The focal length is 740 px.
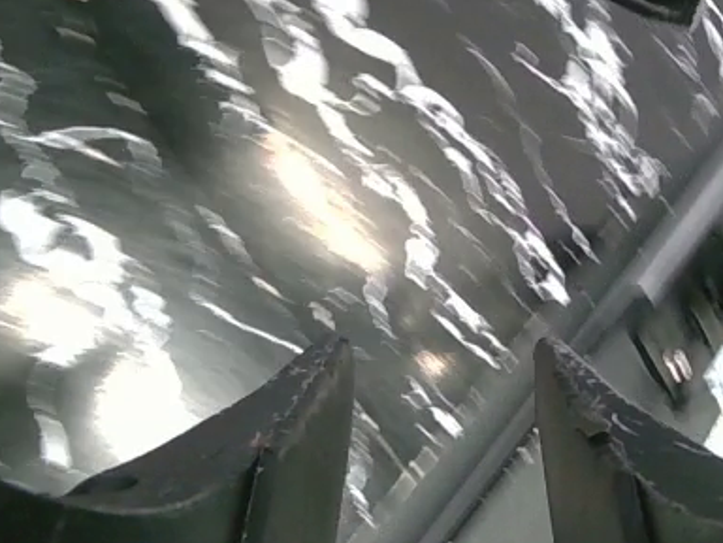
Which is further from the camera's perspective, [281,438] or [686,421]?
[686,421]

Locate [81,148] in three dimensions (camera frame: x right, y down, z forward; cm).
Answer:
(-10.6, -4.7, 29.5)

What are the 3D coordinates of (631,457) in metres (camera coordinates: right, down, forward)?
(0.032, 0.022, 0.084)

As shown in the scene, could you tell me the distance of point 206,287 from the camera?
0.315 m

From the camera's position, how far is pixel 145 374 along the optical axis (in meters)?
0.300

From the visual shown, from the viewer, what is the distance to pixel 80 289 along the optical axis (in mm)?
291

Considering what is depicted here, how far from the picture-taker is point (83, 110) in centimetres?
29.6

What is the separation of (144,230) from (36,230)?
38 millimetres

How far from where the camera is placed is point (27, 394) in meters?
0.279

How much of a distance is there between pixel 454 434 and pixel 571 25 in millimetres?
259

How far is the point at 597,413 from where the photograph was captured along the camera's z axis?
9.9cm

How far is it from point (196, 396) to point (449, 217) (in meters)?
0.154

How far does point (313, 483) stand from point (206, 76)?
9.77 inches

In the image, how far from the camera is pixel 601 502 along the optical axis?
0.291 feet

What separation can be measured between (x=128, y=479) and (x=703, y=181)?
50.5cm

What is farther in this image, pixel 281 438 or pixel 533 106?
pixel 533 106

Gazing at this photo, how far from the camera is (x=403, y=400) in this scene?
0.359m

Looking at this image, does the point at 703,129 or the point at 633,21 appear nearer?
the point at 633,21

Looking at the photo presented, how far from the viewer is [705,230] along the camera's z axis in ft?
1.583

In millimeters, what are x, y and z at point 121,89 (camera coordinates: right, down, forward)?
(-94, -72, 304)

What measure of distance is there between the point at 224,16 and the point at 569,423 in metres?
0.270

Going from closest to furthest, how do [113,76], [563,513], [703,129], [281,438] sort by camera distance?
[281,438] → [563,513] → [113,76] → [703,129]

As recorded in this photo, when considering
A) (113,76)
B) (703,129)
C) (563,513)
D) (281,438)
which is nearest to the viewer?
(281,438)
